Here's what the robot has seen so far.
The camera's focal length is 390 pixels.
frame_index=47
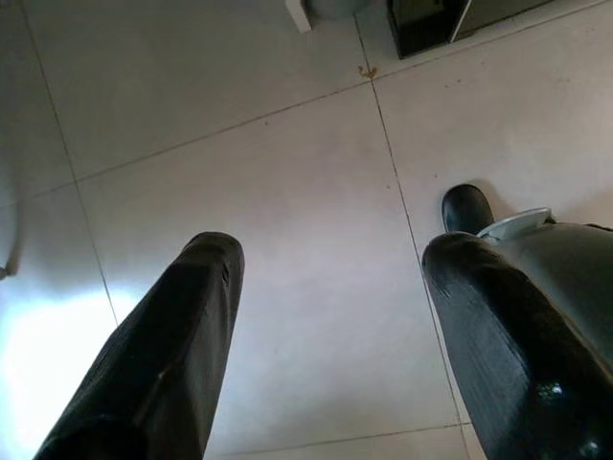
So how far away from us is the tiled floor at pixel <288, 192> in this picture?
Approx. 649 mm.
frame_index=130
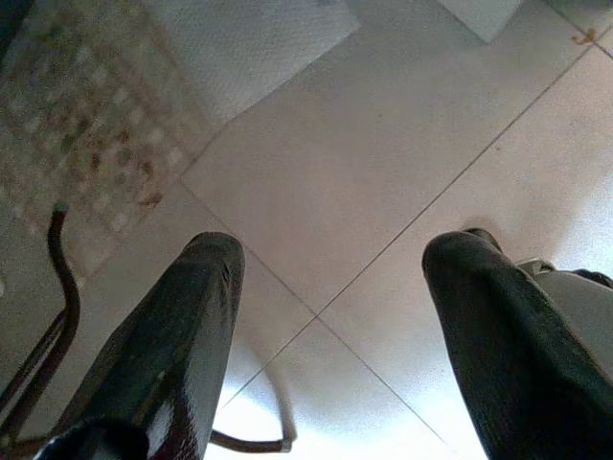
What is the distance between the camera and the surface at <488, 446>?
Approx. 77 mm.
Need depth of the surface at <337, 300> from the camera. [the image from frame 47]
Approx. 650 mm.
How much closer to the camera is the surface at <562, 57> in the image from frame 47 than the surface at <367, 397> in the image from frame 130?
109 mm.
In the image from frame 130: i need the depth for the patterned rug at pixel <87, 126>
Approx. 711 mm.
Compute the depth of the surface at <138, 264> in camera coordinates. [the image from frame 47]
Approx. 724 mm.
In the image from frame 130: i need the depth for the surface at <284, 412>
Approx. 696 mm.
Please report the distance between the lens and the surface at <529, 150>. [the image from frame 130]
Approx. 567 mm.
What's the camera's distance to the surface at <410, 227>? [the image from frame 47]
Approx. 617 mm.
